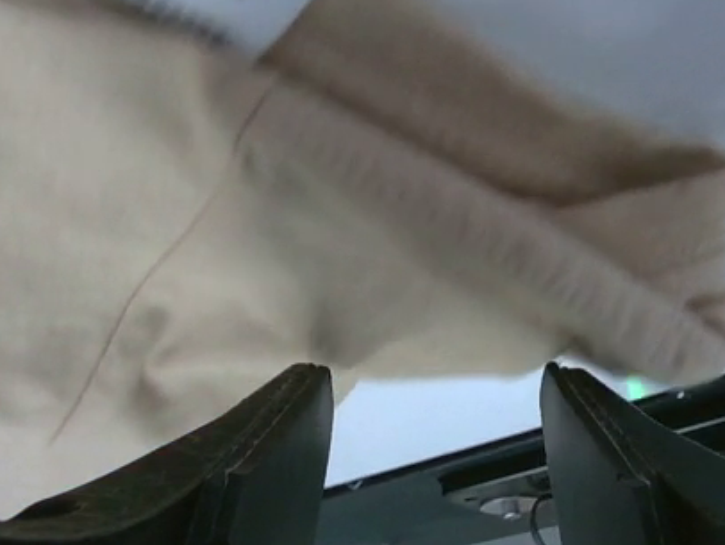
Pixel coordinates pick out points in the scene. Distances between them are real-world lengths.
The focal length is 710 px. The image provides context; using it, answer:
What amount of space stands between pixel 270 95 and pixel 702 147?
3.26 inches

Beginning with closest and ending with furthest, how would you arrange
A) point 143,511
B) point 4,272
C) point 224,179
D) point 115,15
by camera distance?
point 143,511, point 115,15, point 224,179, point 4,272

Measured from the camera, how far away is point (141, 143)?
0.125m

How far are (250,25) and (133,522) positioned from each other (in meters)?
0.073

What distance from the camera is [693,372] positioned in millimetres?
171

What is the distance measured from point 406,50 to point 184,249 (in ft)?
0.210

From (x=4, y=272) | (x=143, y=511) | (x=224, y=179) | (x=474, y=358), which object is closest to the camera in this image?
(x=143, y=511)

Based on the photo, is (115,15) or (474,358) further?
(474,358)

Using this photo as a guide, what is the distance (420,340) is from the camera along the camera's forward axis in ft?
0.563

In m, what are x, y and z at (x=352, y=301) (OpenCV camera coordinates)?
(-0.002, 0.007, 0.161)

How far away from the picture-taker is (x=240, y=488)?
0.088 meters

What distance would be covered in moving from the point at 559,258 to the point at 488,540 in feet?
1.045

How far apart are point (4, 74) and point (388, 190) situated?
0.065 meters

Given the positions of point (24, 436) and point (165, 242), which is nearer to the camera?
point (165, 242)

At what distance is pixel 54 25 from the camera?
107 millimetres

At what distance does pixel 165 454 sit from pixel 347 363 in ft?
0.283

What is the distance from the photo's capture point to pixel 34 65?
0.112m

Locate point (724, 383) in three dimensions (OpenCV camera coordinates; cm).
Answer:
(12.6, 3.9, 23.2)

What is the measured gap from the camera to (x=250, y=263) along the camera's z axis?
152 millimetres

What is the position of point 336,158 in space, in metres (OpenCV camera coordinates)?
(-0.004, -0.020, 0.127)

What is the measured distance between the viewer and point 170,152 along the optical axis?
0.413 feet

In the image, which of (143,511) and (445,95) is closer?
(143,511)

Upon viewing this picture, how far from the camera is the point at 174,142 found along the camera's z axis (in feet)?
0.407
